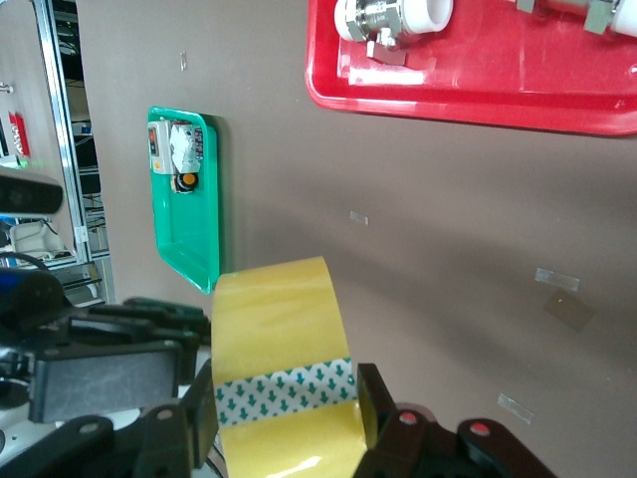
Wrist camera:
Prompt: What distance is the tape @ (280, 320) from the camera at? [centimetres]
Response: 14.5 cm

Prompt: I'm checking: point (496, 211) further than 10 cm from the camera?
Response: yes

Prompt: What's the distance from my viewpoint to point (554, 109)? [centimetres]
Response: 26.5 cm

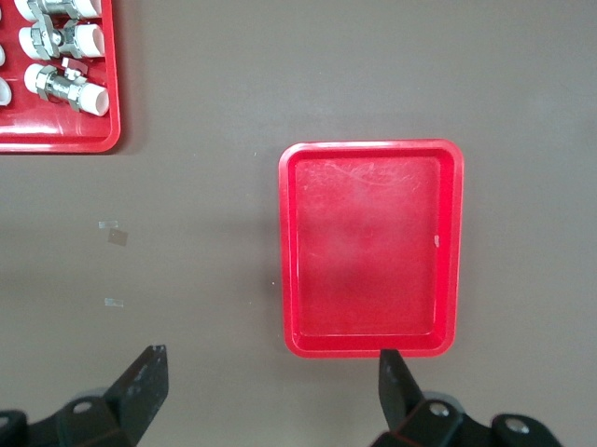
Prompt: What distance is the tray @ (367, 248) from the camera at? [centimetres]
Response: 56.0 cm

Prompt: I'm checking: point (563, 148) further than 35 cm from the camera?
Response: yes

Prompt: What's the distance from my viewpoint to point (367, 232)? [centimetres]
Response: 55.6 cm

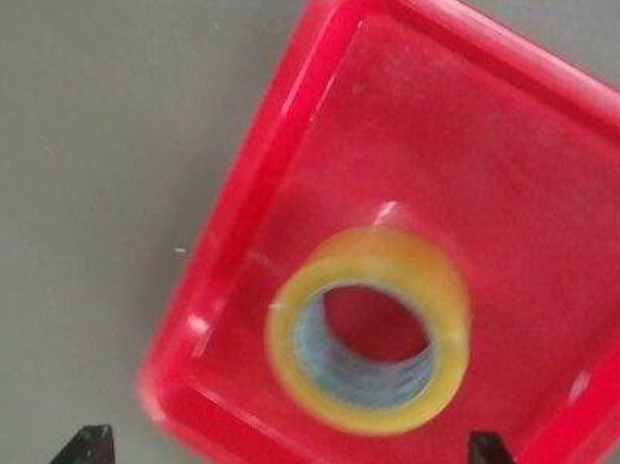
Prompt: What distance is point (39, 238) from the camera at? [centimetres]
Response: 43.5 cm

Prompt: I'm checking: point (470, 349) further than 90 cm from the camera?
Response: no

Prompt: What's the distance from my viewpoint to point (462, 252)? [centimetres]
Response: 34.6 cm

